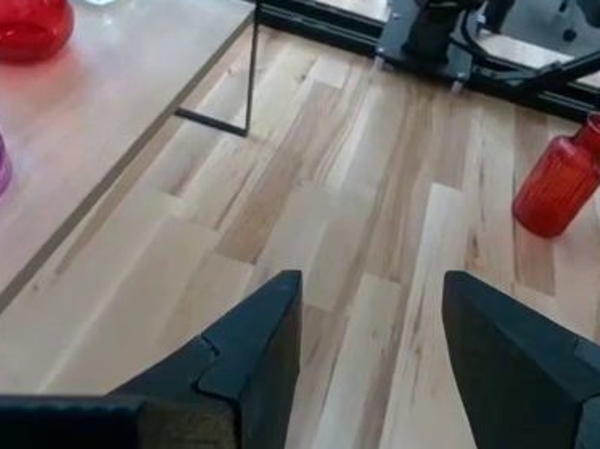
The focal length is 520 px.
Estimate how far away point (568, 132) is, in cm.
67.1
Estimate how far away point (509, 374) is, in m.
0.08
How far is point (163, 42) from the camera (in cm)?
38.5
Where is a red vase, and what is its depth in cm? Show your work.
Pixel: (567, 176)
Opposite edges: (543, 154), (593, 192)
Apparent span = √((593 − 543)² + (192 − 154)²) = 63 px
Actual span ≈ 5.7 cm
Distance from the camera = focal length × actual span / apparent span = 520 × 5.7 / 63 = 47.0 cm
